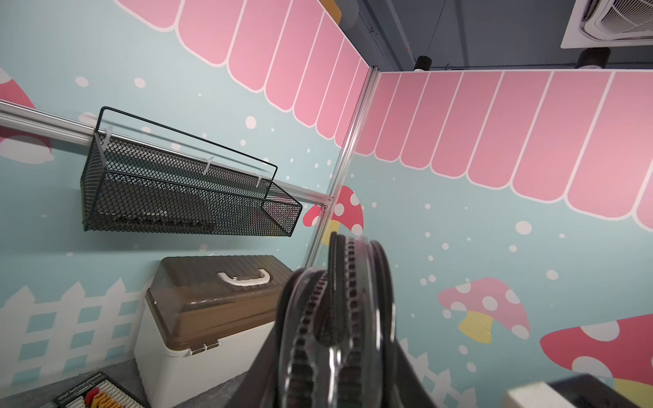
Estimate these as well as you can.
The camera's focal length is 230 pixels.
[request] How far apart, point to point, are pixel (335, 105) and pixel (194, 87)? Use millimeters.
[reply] About 468 millimeters.
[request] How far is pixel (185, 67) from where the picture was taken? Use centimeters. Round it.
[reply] About 47 centimeters.
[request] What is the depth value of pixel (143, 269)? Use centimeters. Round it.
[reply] About 50 centimeters.
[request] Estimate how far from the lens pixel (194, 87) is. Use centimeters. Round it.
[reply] About 49 centimeters.
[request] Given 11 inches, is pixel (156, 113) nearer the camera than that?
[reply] Nope.
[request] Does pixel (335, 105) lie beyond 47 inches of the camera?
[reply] Nope.
